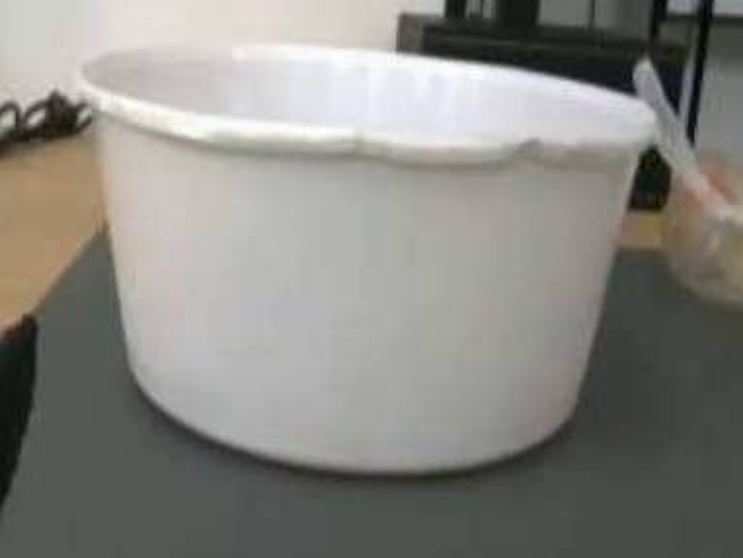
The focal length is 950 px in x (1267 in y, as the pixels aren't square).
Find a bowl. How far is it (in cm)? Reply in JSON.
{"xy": [359, 248], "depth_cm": 30.6}
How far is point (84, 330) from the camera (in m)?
0.448
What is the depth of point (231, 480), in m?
0.340
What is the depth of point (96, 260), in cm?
53.1
